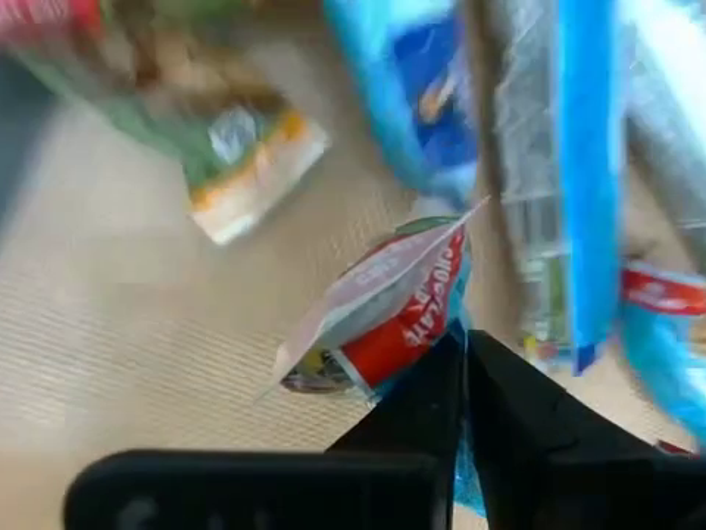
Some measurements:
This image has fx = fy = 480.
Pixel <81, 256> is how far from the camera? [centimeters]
12.3 centimetres
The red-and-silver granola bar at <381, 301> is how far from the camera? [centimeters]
8.6 centimetres
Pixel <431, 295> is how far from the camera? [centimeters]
8.9 centimetres
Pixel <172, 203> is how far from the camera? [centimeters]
12.5 centimetres
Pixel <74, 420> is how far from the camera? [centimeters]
12.9 centimetres
